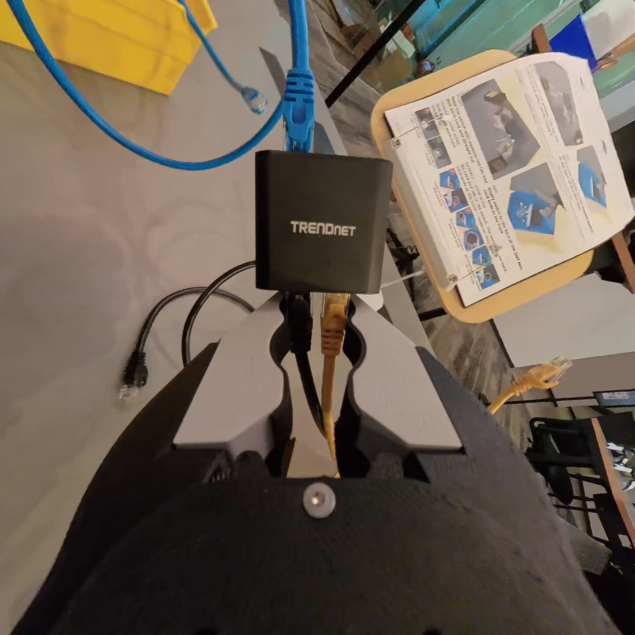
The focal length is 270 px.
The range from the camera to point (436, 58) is 4701 millimeters.
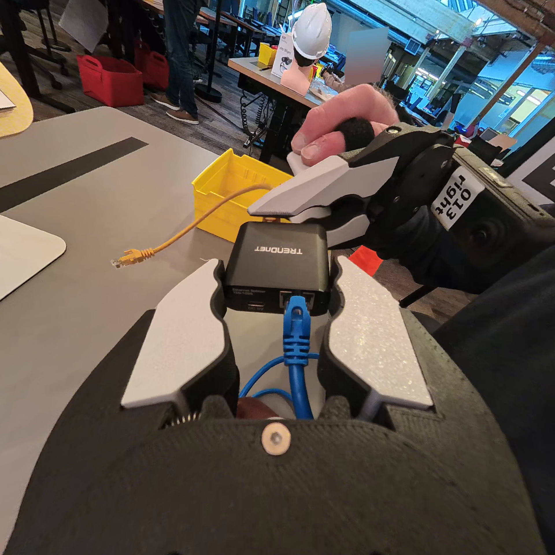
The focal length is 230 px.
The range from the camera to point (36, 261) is 332 millimeters.
